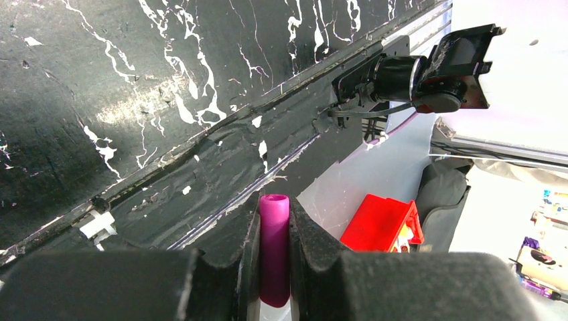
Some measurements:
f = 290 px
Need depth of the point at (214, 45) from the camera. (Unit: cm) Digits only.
23.5
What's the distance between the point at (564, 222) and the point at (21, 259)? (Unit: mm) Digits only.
3401
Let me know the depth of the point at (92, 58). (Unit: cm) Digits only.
17.9
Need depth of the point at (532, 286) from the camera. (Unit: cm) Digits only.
206.9
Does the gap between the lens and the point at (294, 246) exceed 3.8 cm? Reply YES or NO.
YES
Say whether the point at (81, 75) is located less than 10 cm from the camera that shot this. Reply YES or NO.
NO
